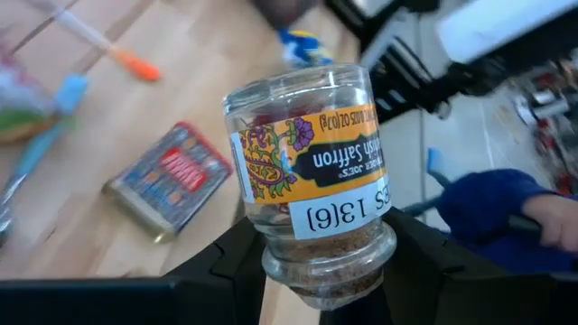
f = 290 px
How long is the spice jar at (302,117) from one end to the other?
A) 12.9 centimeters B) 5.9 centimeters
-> B) 5.9 centimeters
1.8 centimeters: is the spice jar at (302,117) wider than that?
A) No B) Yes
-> B) Yes
